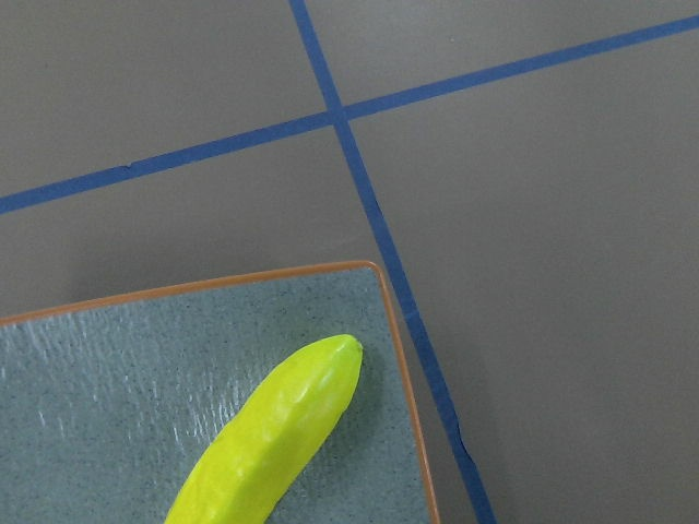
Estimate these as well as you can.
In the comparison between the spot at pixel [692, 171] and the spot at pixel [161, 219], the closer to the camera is the spot at pixel [161, 219].
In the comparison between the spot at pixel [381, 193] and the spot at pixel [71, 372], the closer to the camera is the spot at pixel [71, 372].
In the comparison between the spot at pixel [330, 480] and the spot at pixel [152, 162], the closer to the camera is the spot at pixel [330, 480].
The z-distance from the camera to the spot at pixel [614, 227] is 0.343 metres.
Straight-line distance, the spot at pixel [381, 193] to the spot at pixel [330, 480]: 0.175 metres.
